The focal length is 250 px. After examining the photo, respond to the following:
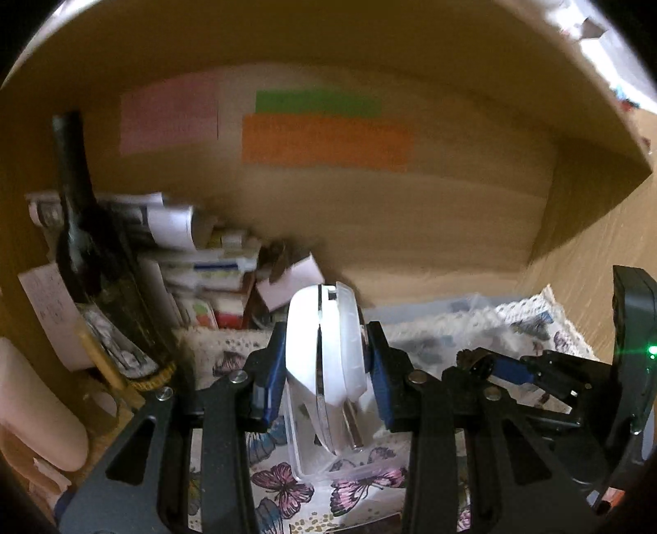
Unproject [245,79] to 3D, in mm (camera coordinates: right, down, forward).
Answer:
(-94, -209, 216)

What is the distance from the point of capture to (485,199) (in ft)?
1.080

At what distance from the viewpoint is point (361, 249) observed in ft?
1.149

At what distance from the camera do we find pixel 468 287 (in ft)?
1.359

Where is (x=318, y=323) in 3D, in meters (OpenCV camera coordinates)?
(-0.004, 0.022, 0.094)

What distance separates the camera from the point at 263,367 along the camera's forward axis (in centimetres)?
8.0

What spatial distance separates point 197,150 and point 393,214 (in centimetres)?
26.5

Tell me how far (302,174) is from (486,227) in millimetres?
303

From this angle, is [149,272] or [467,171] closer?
[149,272]

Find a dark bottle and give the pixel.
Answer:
(86, 247)

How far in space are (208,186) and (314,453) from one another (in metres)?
0.314

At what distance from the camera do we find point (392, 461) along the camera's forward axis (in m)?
0.176

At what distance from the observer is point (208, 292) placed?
0.711 feet

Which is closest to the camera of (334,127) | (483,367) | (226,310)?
(483,367)

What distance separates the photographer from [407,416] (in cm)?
6.1

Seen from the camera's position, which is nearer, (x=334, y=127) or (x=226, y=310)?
(x=226, y=310)

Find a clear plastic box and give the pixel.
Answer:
(349, 468)

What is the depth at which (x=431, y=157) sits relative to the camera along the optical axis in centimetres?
29.1

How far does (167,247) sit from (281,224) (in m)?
0.150
